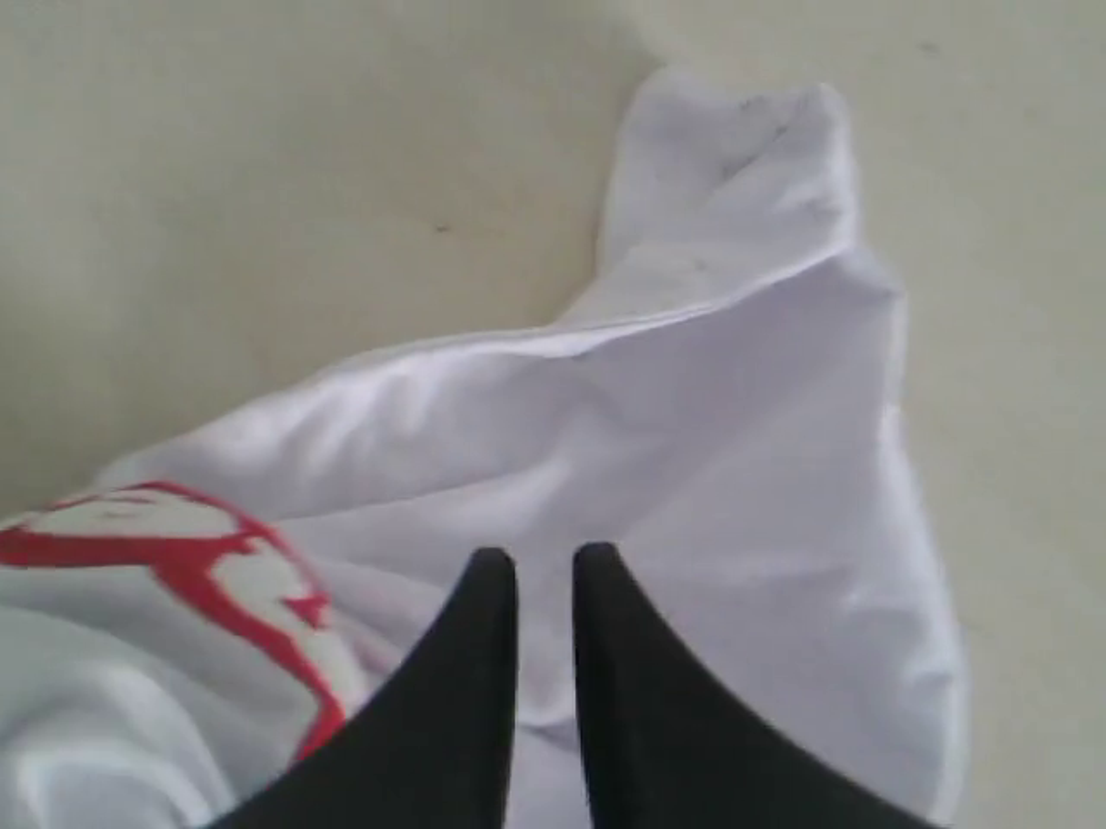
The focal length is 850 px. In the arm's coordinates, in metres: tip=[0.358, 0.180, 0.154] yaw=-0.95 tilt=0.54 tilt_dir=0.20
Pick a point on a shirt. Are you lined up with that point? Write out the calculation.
Shirt: pixel (692, 415)
Spot straight below the gripper: (433, 548)
Error right in the picture ~ 0.087 m
Error up in the picture ~ 0.044 m
Picture right, in the arm's axes = (cos(yaw), sin(yaw)) = (cos(-0.95), sin(-0.95)) = (0.582, -0.813)
Picture up, in the arm's axes = (-sin(yaw), cos(yaw)) = (0.813, 0.582)
Move = error right * picture right + error up * picture up = 0.087 * (0.582, -0.813) + 0.044 * (0.813, 0.582) = (0.086, -0.045) m
Target = tip + move = (0.358, 0.180) + (0.086, -0.045) = (0.444, 0.135) m
Distance to move = sqrt(0.086**2 + (-0.045)**2) = 0.097 m
Lined up (within 0.02 m)? 0.097 >= 0.02, so no
